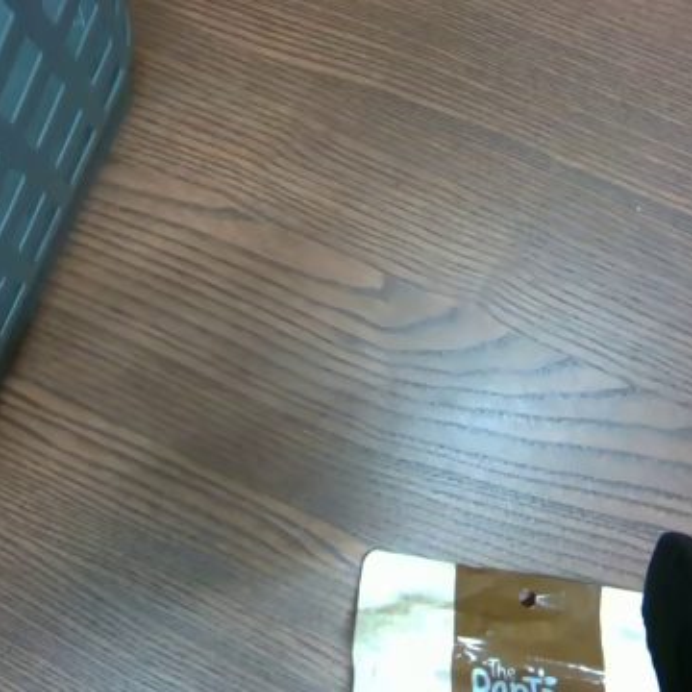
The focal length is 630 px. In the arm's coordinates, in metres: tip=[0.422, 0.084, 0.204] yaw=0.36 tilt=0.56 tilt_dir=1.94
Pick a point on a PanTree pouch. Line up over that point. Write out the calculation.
PanTree pouch: at (464, 627)
Where the gripper would land: (305, 461)
Offset right in the image ≈ 0.072 m
Offset up in the image ≈ -0.072 m
Image right, in the arm's axes = (cos(yaw), sin(yaw)) = (cos(0.36), sin(0.36)) = (0.936, 0.352)
Image up, in the arm's axes = (-sin(yaw), cos(yaw)) = (-0.352, 0.936)
Move = offset right * image right + offset up * image up = 0.072 * (0.936, 0.352) + (-0.072) * (-0.352, 0.936) = (0.093, -0.042) m
Goal = tip + move = (0.422, 0.084) + (0.093, -0.042) = (0.515, 0.042) m
Distance to move = sqrt(0.093^2 + (-0.042)^2) = 0.102 m
Lined up already (within 0.02 m)? 0.102 >= 0.02, so no
